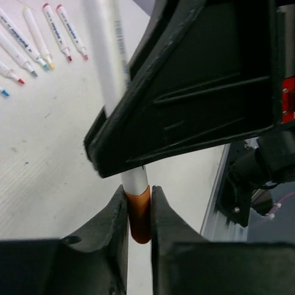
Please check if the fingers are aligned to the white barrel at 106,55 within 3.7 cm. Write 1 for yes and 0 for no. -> 0
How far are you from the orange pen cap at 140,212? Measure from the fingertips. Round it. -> Approx. 0.03 m.
